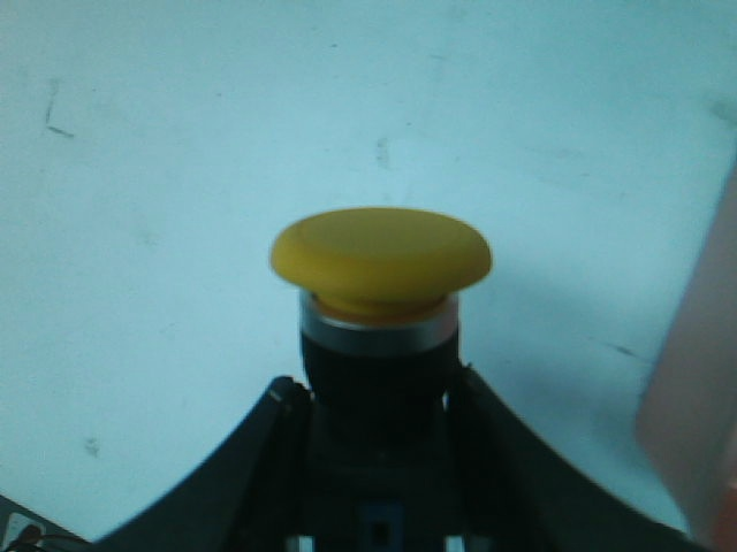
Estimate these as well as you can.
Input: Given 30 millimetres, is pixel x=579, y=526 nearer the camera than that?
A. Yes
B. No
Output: B
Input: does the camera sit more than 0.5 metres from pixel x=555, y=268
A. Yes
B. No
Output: B
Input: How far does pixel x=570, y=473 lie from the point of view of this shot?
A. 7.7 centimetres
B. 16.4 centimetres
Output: A
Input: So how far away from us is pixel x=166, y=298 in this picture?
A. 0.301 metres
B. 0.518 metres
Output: A
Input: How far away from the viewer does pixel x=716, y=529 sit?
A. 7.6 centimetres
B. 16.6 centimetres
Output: B
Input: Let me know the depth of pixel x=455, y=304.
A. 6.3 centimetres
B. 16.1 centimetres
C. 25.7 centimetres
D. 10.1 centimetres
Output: D
